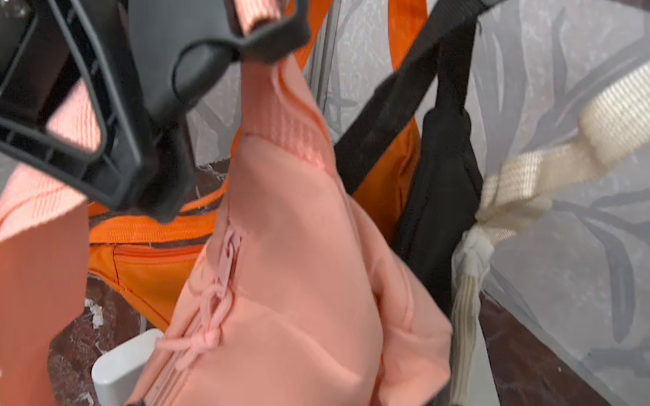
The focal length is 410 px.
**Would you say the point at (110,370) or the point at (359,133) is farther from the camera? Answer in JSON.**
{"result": "point at (110,370)"}

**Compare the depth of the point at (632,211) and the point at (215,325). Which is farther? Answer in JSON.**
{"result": "point at (632,211)"}

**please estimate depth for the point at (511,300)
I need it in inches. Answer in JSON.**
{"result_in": 23.5}

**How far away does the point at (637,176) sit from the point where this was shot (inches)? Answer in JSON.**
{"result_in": 17.9}

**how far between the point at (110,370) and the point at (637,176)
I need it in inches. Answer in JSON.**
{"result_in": 22.2}

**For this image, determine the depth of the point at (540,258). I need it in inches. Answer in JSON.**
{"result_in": 22.1}

